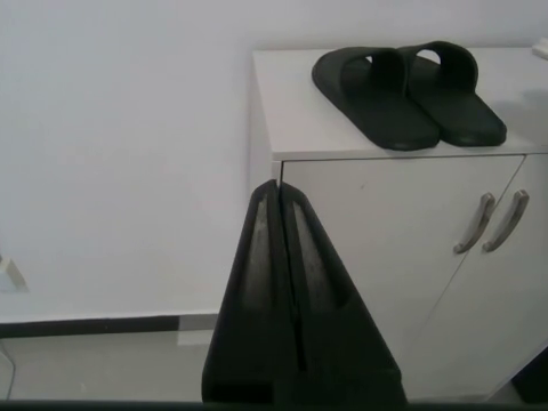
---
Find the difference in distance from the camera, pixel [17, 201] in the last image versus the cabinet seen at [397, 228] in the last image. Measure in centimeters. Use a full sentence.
The extra depth of pixel [17, 201] in the last image over the cabinet seen at [397, 228] in the last image is 20.5 cm.
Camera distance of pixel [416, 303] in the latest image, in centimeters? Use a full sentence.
The camera is separated from pixel [416, 303] in the latest image by 47.4 cm.
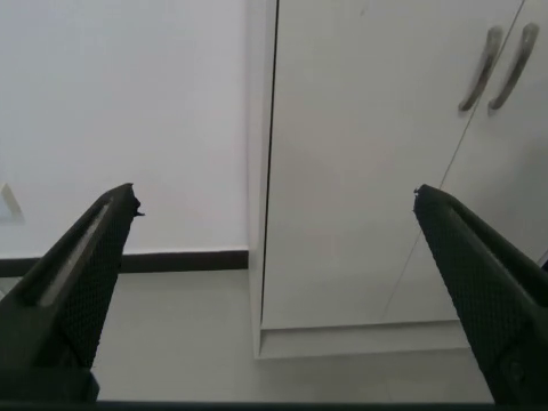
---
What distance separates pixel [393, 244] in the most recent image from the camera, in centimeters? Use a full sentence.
In camera coordinates, pixel [393, 244] in the most recent image has a depth of 52.7 cm.
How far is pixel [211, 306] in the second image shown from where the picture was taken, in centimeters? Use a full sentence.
Pixel [211, 306] in the second image shown lies at roughly 79.3 cm from the camera.
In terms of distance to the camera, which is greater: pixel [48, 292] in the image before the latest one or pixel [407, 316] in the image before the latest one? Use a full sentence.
For pixel [48, 292] in the image before the latest one versus pixel [407, 316] in the image before the latest one, the deeper object is pixel [48, 292] in the image before the latest one.
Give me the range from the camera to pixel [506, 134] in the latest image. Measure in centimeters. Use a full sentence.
The distance from the camera to pixel [506, 134] in the latest image is 42.9 cm.
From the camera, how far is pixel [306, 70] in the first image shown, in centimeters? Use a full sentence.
Measured from the camera, pixel [306, 70] in the first image shown is 42.7 cm away.
